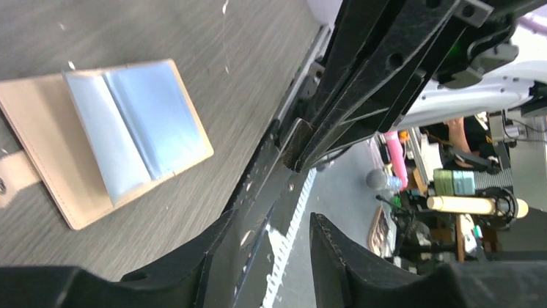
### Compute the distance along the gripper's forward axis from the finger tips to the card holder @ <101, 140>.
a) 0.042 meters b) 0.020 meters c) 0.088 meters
c)

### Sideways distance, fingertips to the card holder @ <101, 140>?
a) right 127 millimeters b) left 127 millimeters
b)

